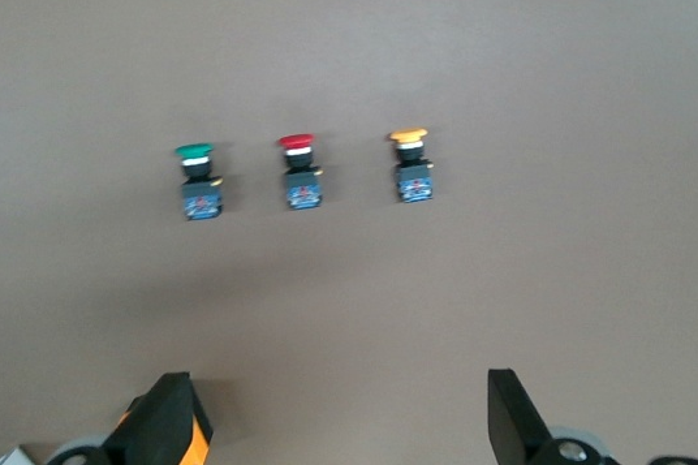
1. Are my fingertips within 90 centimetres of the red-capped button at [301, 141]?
Yes.
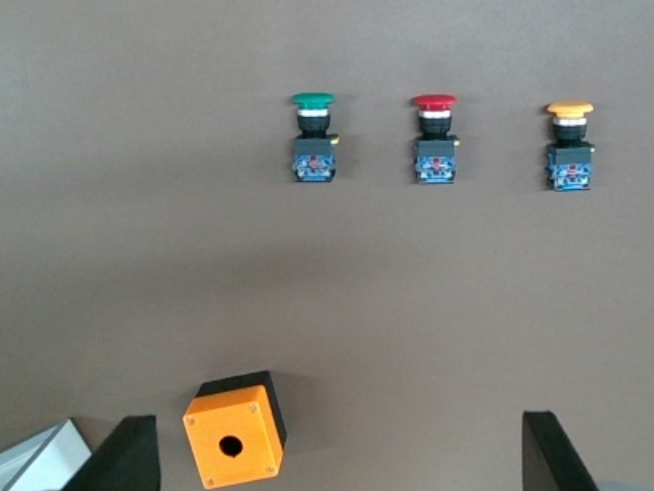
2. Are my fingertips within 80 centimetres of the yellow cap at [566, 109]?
Yes.
